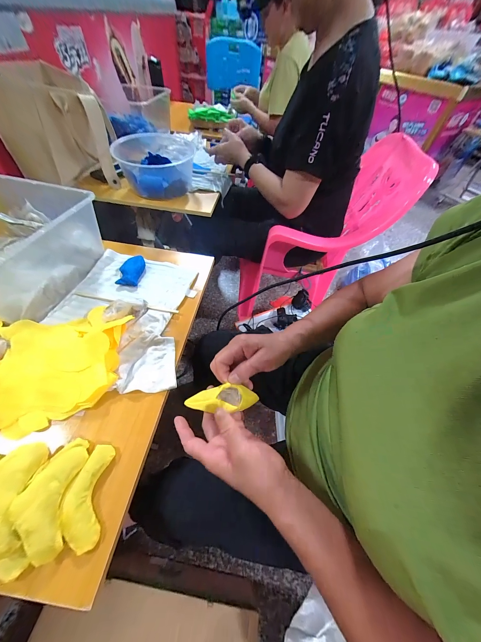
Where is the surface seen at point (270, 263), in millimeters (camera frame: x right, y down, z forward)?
(112, -211, 806)

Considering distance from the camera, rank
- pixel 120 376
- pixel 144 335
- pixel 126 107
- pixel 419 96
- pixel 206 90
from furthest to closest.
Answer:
pixel 206 90 → pixel 419 96 → pixel 126 107 → pixel 144 335 → pixel 120 376

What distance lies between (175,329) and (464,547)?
0.428 m

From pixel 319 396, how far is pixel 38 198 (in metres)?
0.705

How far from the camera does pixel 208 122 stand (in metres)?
1.210

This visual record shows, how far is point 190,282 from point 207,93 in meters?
2.573

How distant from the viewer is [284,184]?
2.008 ft

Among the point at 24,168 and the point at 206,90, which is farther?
the point at 206,90

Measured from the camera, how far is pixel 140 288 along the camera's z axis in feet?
1.636

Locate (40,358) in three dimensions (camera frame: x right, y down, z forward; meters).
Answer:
(-0.322, 0.060, 0.355)

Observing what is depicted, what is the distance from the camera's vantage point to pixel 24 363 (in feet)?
1.131

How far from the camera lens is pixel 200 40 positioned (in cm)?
166.5

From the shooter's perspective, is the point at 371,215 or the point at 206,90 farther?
the point at 206,90

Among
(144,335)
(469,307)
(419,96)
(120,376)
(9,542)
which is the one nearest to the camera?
(469,307)

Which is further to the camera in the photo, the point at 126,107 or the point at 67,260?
the point at 126,107

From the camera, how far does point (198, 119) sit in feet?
3.903

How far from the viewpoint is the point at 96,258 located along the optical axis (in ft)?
1.719

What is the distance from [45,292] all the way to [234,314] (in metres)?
0.766

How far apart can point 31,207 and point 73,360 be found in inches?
16.14

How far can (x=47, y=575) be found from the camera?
246 millimetres

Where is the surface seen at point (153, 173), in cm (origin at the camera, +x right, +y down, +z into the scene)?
(-24.3, -41.4, 61.8)

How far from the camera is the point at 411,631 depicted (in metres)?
0.175

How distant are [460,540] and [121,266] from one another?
625 mm
